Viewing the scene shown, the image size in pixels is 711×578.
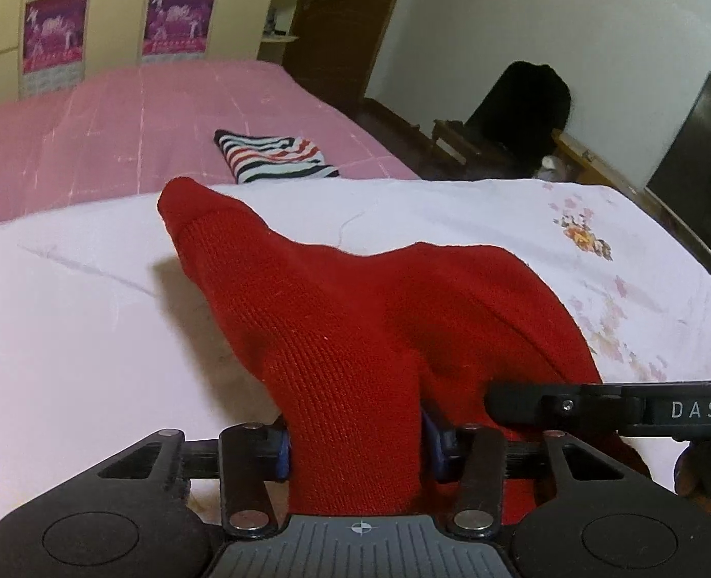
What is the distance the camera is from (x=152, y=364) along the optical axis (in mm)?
197

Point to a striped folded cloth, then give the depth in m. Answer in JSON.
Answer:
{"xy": [275, 156], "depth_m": 0.861}

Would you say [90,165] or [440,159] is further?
[440,159]

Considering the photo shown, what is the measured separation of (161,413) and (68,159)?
88.0cm

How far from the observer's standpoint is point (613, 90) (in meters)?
1.529

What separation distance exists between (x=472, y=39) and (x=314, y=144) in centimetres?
204.3

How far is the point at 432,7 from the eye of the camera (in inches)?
93.49

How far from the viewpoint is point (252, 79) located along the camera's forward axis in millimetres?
1315

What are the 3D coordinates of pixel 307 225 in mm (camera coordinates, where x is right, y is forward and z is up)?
(-40, 323, 54)

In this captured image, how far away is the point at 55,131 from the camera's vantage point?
2.662 ft

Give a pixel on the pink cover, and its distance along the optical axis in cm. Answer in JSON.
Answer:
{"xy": [105, 132], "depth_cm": 80.5}

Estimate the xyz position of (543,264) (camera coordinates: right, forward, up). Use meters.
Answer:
(0.198, 0.376, 0.029)

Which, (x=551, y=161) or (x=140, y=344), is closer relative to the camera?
(x=140, y=344)

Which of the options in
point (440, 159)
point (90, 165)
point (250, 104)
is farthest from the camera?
point (440, 159)

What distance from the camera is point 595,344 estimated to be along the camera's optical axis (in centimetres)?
31.0

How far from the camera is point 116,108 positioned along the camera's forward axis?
3.076ft

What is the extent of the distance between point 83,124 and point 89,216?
90.2 centimetres

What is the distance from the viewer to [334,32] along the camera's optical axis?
2549mm

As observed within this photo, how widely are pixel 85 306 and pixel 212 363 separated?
0.099 metres
